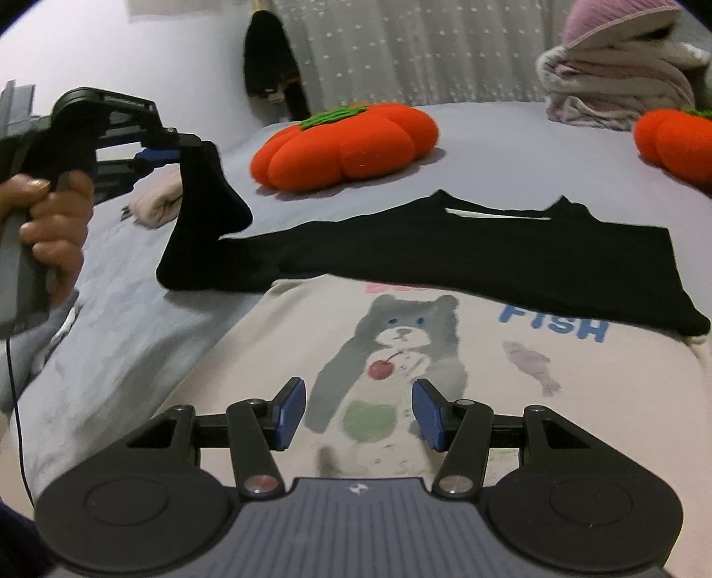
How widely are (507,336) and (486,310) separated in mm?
31

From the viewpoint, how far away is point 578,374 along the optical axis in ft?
0.551

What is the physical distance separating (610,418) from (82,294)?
2.586 feet

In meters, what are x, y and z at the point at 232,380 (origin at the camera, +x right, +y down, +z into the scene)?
(-0.094, 0.054, 0.234)

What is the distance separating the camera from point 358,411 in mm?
194

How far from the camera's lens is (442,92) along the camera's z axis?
1.912 metres

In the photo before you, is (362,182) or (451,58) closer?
(362,182)

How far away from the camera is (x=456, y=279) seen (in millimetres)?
260

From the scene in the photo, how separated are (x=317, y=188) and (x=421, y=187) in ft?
0.605

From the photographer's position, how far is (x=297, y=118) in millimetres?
2417

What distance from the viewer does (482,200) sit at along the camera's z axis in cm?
38.0

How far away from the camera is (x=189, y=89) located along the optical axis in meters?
1.693

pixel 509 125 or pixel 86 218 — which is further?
pixel 509 125

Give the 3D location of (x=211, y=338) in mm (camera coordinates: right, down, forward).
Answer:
(-134, 27, 285)

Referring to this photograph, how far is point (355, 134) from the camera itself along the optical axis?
0.487 meters

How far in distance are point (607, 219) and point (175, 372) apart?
1.568 ft

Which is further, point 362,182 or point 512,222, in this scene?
point 362,182

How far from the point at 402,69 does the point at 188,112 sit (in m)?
1.533

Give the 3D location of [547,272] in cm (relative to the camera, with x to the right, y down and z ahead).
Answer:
(15.5, -2.9, 23.8)

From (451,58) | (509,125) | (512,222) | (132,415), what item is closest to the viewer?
(132,415)

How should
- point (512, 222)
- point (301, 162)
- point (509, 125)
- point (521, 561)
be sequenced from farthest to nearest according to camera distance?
point (509, 125) → point (301, 162) → point (512, 222) → point (521, 561)

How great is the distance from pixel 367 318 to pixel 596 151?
61.2 centimetres

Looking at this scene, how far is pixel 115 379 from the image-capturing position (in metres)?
0.270
